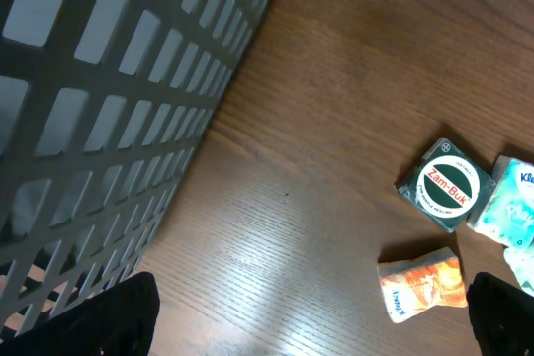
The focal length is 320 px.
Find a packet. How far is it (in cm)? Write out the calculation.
Location: (420, 281)
Edge pixels: (382, 294), (461, 275)
Apparent span = sqrt((461 - 382)^2 + (294 - 275)^2) = 81 px
Real span: about 7.3 cm
Distance = focal length * real span / apparent span = 320 * 7.3 / 81 = 28.8 cm
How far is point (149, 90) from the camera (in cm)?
15.5
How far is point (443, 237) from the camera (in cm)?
32.0
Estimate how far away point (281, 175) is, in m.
0.323
